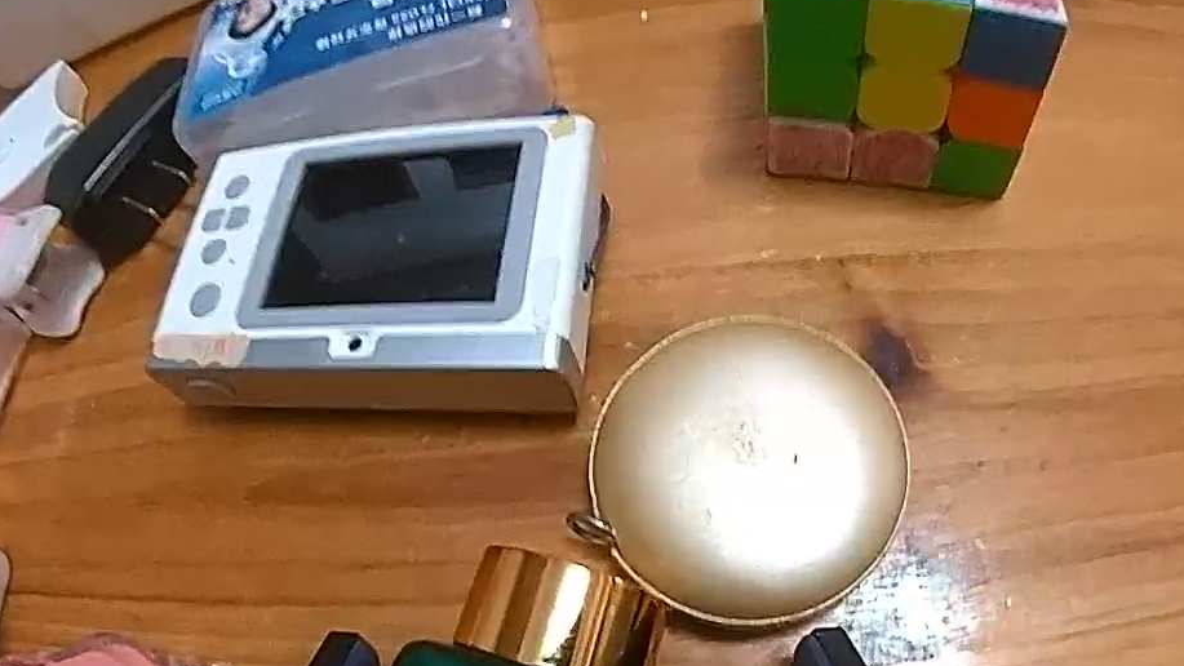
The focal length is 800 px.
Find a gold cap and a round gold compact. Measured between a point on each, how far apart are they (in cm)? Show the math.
Gold cap: at (566, 618), depth: about 10.6 cm
Round gold compact: at (745, 449), depth: about 12.1 cm
Gap across the image: about 3.5 cm
Depth gap = 12.1 - 10.6 = 1.5 cm
Total distance = sqrt(gap across the image^2 + depth gap^2) = sqrt(3.5^2 + 1.5^2) = 3.8 cm
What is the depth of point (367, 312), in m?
0.133
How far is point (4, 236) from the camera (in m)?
0.156
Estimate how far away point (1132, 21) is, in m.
0.161
